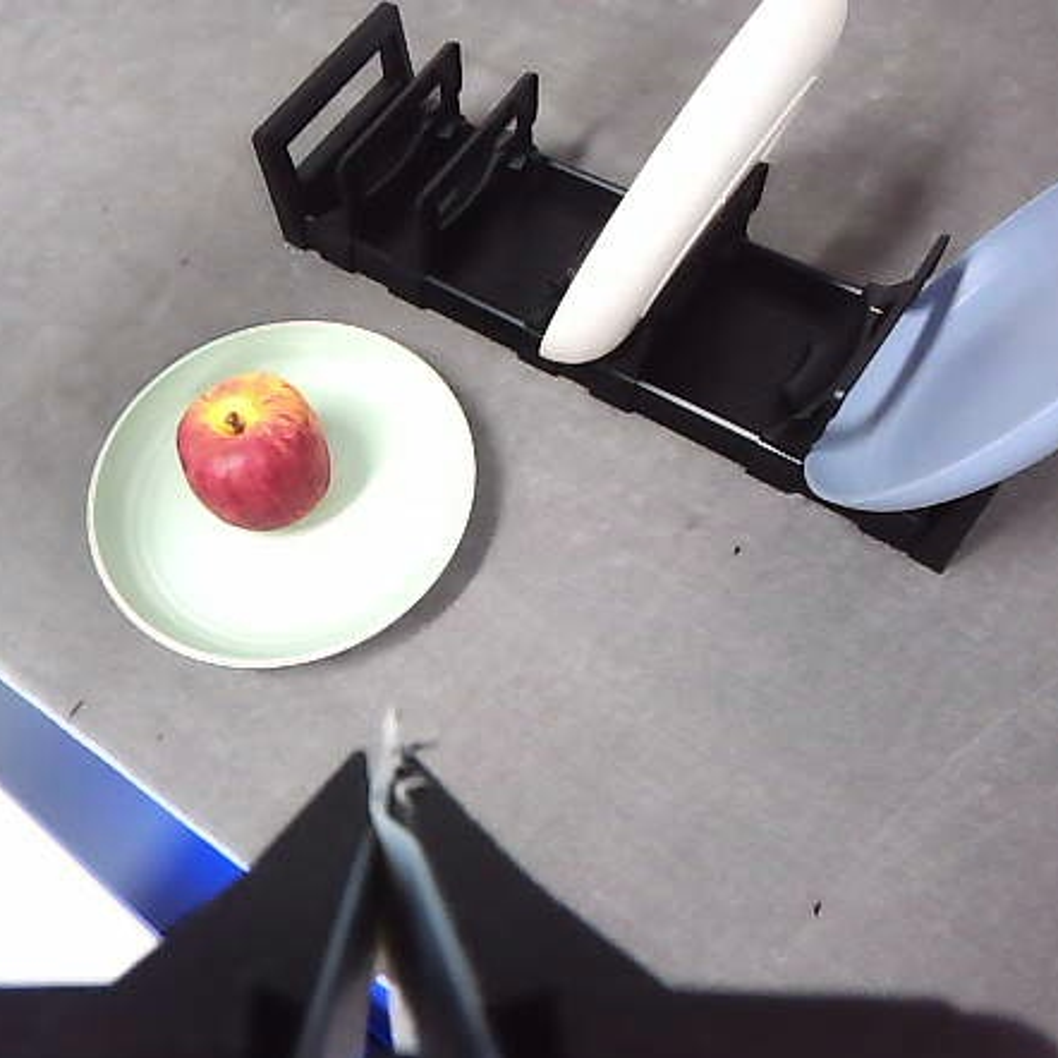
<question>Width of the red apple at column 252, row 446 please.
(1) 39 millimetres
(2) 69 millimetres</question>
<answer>(2) 69 millimetres</answer>
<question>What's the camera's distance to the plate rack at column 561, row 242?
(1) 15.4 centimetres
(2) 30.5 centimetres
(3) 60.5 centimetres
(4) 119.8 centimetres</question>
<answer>(3) 60.5 centimetres</answer>
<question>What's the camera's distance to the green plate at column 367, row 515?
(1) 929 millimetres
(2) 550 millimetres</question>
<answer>(2) 550 millimetres</answer>
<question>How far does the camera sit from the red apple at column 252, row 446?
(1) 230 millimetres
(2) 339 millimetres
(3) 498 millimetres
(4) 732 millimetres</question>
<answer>(3) 498 millimetres</answer>
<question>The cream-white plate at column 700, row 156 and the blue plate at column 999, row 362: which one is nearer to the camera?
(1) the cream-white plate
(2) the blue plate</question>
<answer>(1) the cream-white plate</answer>
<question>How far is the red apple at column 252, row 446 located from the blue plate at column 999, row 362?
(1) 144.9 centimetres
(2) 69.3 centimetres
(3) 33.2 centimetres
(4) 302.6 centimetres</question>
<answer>(3) 33.2 centimetres</answer>
